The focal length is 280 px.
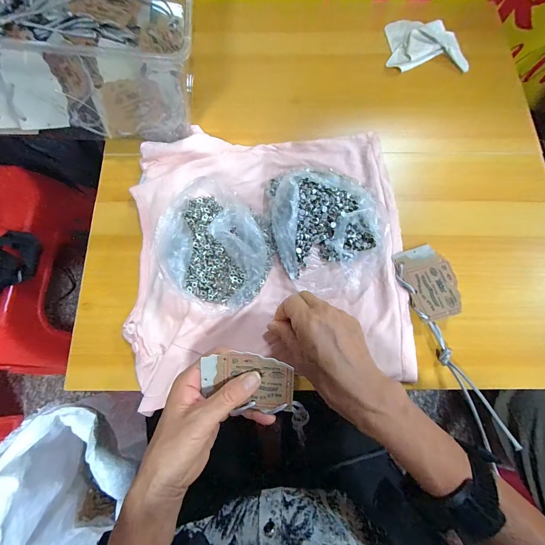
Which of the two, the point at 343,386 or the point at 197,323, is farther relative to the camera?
the point at 197,323

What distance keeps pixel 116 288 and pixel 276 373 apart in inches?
8.76

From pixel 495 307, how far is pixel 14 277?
0.648m

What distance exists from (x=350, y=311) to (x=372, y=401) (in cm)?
11.5

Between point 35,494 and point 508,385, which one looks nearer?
point 508,385

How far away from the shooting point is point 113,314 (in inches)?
13.19

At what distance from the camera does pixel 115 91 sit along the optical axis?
0.348m

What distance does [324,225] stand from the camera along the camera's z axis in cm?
34.0

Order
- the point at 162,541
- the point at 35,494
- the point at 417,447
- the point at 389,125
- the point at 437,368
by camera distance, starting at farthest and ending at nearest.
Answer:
the point at 35,494, the point at 389,125, the point at 437,368, the point at 162,541, the point at 417,447

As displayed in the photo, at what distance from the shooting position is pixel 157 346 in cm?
31.6

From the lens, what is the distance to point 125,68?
1.251 ft

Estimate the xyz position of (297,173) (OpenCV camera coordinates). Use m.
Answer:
(0.029, -0.116, 0.335)

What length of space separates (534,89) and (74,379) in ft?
3.219

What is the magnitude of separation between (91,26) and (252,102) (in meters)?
0.223

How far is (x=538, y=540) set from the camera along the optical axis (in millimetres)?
211

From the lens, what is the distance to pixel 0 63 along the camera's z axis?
0.322 metres

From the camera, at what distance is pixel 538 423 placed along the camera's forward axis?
0.441m

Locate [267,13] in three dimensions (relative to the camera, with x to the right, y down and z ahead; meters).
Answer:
(-0.009, -0.429, 0.472)

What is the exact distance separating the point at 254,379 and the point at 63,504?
61.8cm

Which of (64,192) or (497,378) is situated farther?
(64,192)

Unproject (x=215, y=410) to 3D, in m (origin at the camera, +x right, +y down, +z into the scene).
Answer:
(-0.048, 0.117, 0.242)

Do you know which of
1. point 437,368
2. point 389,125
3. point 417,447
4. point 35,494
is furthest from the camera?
point 35,494

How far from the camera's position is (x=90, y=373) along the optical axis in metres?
0.319
